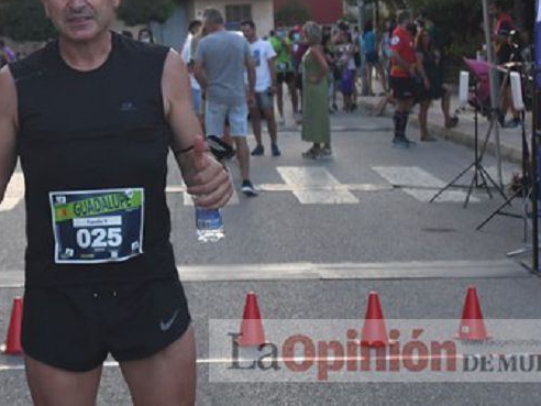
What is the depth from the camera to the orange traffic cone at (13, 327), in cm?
797.3
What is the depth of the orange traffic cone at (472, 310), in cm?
803.1
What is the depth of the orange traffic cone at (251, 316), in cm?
799.2
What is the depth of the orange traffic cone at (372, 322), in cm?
788.7
